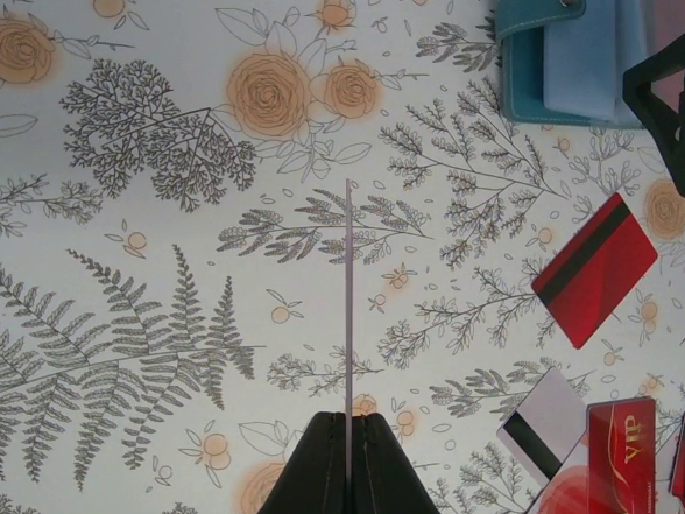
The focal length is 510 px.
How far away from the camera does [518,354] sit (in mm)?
286

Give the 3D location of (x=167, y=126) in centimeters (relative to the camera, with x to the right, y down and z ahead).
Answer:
(-7.8, -5.8, 22.5)

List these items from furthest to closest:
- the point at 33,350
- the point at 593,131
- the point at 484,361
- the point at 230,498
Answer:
the point at 593,131 → the point at 484,361 → the point at 230,498 → the point at 33,350

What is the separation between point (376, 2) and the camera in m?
0.255

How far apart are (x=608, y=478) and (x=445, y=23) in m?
0.285

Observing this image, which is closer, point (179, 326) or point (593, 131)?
point (179, 326)

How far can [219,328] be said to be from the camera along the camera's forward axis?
23.4cm

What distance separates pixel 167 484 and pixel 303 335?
9.1 cm

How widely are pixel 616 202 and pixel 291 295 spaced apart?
0.685 feet

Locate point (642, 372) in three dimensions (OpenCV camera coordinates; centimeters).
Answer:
(19.0, 7.3, 31.7)

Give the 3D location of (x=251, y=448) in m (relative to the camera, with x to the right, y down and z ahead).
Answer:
(-0.044, 0.091, 0.239)

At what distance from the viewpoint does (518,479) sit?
0.946 ft

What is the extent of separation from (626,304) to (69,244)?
1.017 ft

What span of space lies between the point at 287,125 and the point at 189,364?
0.121 m

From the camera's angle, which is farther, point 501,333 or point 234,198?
point 501,333

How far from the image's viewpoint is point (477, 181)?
0.905 ft

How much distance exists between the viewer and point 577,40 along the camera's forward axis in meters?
0.273

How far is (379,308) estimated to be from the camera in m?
0.259

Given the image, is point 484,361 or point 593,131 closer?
point 484,361

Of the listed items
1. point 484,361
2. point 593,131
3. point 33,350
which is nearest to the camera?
point 33,350

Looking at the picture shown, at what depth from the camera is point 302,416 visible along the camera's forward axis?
0.811ft

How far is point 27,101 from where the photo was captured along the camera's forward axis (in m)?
0.207

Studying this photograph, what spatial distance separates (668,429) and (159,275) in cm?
32.6
